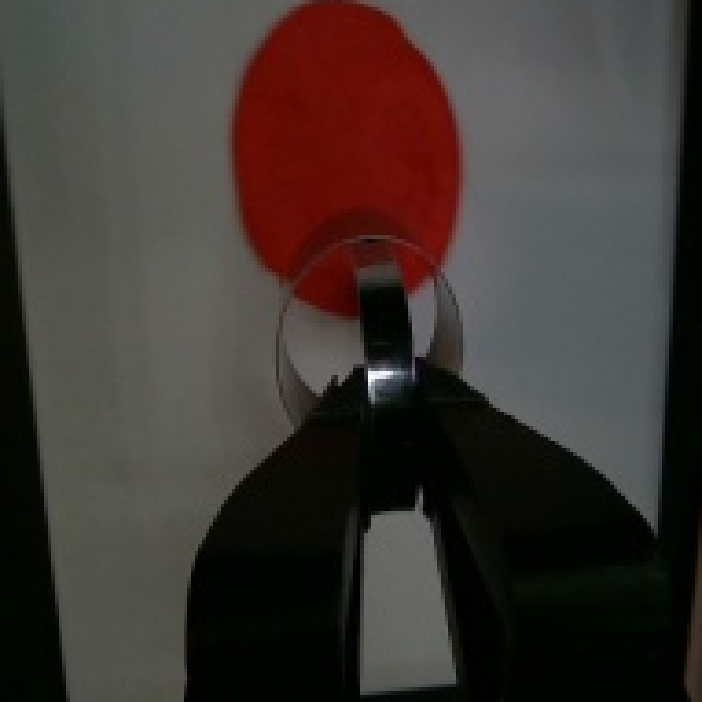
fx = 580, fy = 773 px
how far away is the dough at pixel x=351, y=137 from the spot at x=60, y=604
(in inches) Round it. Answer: Somewhere around 8 inches.
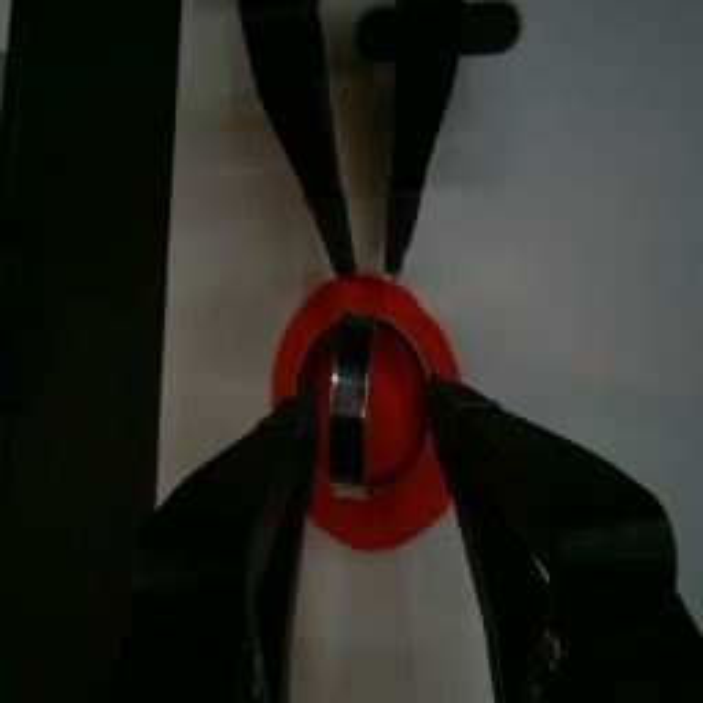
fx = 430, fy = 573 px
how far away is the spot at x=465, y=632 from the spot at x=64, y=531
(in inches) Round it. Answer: Somewhere around 8 inches.
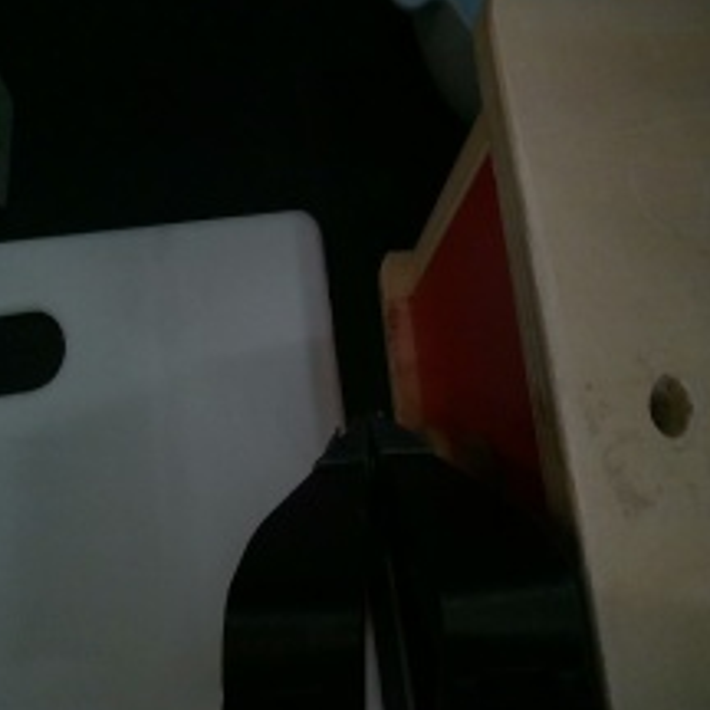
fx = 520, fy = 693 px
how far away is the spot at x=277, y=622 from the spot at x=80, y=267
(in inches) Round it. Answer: Somewhere around 6 inches.
